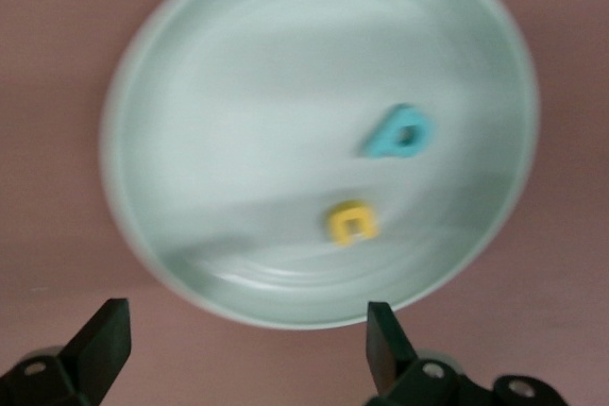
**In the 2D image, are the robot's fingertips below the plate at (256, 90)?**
Yep.

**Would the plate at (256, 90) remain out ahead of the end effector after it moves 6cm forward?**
Nope.

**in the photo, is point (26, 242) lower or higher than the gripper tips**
Higher.

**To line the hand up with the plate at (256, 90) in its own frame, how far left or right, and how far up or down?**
Right: 0.1cm, up: 8.9cm.

